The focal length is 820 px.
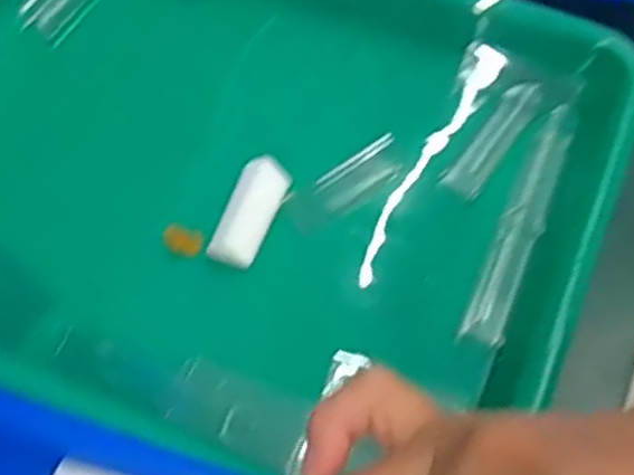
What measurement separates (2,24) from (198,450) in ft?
0.759

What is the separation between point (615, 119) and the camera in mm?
374

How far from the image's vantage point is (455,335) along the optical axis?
1.121 feet

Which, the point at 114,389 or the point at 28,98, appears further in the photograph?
the point at 28,98

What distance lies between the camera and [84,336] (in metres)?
0.323

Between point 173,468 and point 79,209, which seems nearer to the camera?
point 173,468

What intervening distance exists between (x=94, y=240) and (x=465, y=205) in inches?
6.48

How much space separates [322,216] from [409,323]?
6.1 centimetres

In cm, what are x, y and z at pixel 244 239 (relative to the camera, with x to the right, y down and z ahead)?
(-3.1, 0.1, 34.7)

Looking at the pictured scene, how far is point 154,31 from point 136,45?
1.1 centimetres

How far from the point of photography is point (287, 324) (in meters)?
0.335

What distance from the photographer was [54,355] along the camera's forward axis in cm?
31.2

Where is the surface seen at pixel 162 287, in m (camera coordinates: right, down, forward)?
(-0.066, 0.021, 0.344)

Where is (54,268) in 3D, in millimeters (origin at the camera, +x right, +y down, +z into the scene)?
(-114, 14, 348)

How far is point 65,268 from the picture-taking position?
13.72 inches

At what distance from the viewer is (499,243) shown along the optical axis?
36.0 cm

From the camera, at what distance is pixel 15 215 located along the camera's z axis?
1.179 feet

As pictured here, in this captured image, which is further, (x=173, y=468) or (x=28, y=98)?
(x=28, y=98)

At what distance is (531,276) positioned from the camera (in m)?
0.352

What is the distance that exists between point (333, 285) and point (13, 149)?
16.1 cm

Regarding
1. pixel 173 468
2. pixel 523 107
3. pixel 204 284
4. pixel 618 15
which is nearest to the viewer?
pixel 173 468

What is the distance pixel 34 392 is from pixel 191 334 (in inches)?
2.63

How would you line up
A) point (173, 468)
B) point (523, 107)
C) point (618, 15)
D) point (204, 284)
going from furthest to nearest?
1. point (618, 15)
2. point (523, 107)
3. point (204, 284)
4. point (173, 468)
